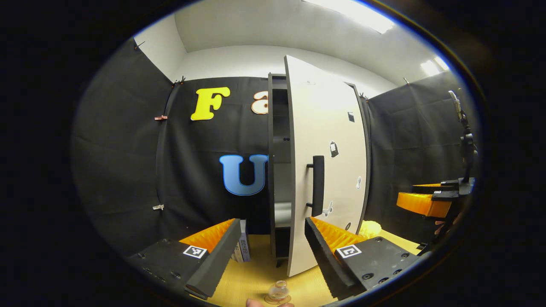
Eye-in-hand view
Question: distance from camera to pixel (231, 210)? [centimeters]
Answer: 81.3 centimeters

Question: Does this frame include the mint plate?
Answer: no

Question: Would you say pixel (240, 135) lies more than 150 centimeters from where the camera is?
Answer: no

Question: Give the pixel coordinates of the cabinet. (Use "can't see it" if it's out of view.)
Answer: (279, 170)

